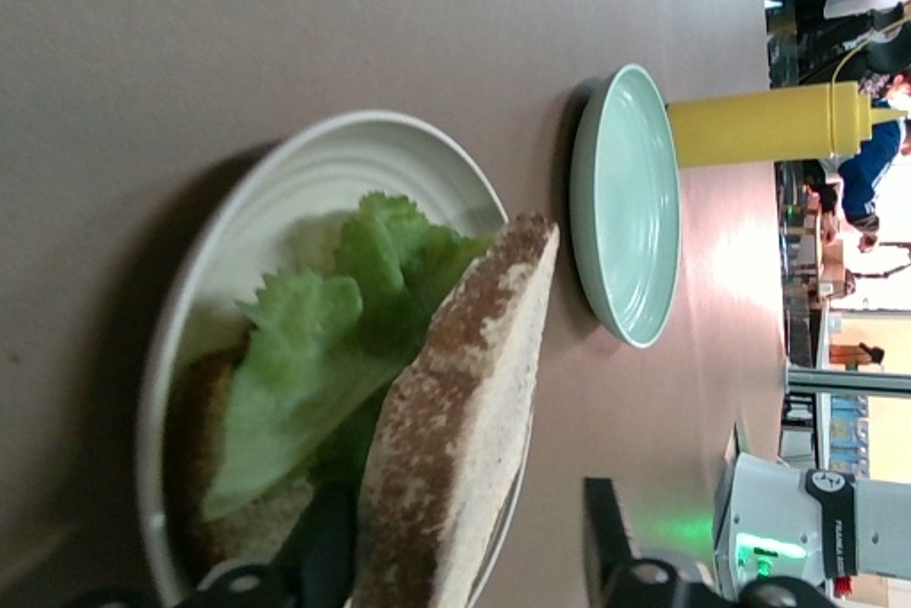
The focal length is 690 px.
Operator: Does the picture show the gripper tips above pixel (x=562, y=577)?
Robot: Yes.
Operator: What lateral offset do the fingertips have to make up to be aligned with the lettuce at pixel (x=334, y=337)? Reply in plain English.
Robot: Roughly 0.040 meters left for the lettuce at pixel (x=334, y=337).
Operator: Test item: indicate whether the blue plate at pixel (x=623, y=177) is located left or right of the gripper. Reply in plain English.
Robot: My answer: right.
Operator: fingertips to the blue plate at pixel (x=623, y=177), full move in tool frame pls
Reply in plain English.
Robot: The fingertips will meet the blue plate at pixel (x=623, y=177) after a gripper-frame move of 0.092 meters right, 0.087 meters up and 0.374 meters forward.
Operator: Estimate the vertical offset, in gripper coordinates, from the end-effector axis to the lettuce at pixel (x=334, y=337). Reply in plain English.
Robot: The up/down move of the end effector in its own frame that lines it up with the lettuce at pixel (x=334, y=337) is 0.036 meters up.
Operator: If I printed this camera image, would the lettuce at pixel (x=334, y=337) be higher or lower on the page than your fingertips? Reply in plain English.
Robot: The lettuce at pixel (x=334, y=337) is higher in the camera image.
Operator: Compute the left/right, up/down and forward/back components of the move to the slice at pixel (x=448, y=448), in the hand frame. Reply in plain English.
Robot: Roughly 0.004 meters left, 0.023 meters up and 0.018 meters back.
